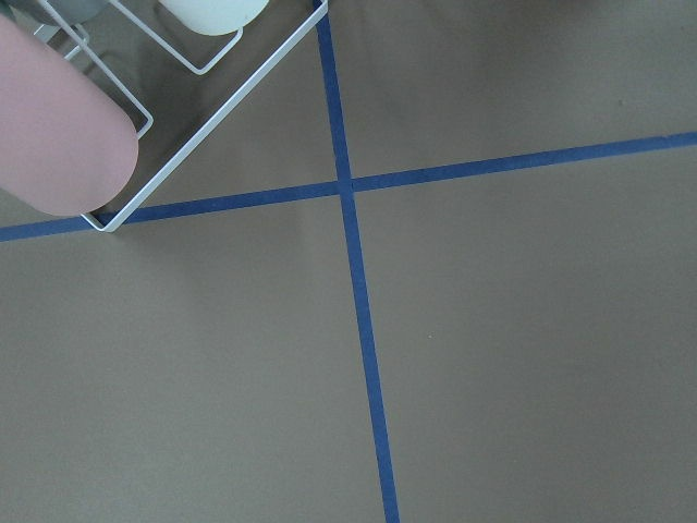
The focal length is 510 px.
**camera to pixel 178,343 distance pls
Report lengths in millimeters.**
360 millimetres.

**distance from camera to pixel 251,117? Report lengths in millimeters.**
361 millimetres.

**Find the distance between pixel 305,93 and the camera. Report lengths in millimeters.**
361 millimetres.

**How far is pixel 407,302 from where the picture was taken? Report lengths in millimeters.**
362 millimetres.

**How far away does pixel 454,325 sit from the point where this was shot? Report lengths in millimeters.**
363 millimetres.

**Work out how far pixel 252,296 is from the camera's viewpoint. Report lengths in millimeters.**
361 millimetres.

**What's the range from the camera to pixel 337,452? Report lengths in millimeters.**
362 millimetres.

